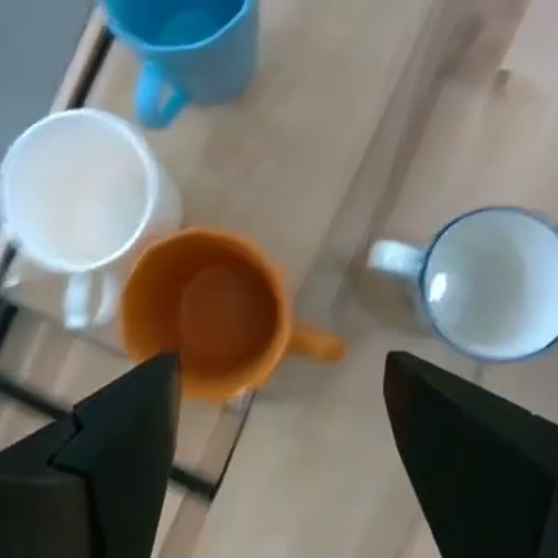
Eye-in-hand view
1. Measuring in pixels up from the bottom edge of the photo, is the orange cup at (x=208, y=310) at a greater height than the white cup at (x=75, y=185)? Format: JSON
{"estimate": "no"}
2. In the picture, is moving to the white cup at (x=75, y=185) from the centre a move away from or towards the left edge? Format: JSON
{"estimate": "towards"}
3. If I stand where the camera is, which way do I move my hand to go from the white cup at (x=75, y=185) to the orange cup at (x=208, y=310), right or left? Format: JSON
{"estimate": "right"}
